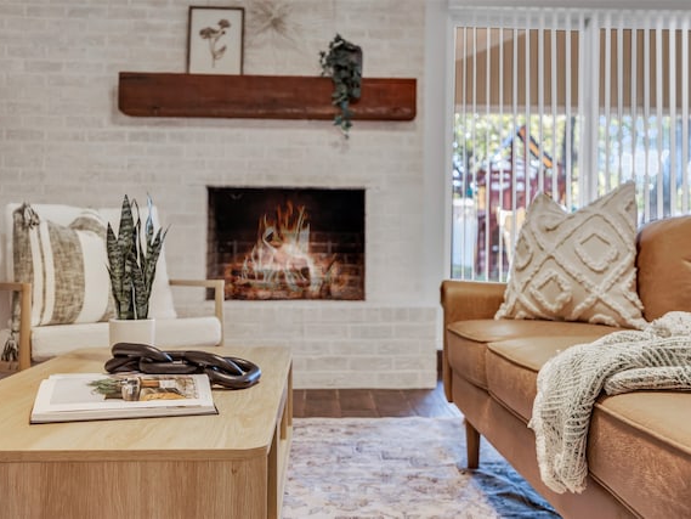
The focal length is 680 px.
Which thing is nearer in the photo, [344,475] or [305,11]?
[344,475]

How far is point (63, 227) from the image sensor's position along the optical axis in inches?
120

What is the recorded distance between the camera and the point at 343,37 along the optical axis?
4154 millimetres

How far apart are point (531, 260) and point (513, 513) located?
1.01 metres

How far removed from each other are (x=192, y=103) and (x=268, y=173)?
1.94ft

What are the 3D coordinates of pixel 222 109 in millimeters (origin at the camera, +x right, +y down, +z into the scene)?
(-718, -876, 4003)

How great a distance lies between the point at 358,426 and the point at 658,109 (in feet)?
10.2

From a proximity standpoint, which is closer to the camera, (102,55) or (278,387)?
(278,387)

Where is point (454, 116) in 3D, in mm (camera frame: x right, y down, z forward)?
(722, -946, 4473)

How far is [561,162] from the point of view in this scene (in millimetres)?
4481

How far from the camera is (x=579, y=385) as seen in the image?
3.87 ft

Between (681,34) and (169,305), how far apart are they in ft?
12.2

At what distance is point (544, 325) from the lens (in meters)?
2.26

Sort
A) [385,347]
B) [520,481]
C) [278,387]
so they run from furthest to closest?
[385,347] → [520,481] → [278,387]

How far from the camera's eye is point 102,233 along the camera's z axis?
320 centimetres

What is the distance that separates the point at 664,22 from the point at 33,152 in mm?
4095

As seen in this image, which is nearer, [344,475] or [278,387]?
[278,387]

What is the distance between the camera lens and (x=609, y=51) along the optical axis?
444 cm

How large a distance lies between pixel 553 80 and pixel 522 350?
324 centimetres

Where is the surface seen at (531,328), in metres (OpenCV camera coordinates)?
(0.59, 0.22, 2.16)

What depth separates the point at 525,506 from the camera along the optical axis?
1.87 metres

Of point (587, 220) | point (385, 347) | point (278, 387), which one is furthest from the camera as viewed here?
point (385, 347)

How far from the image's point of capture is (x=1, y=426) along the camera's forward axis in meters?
1.10
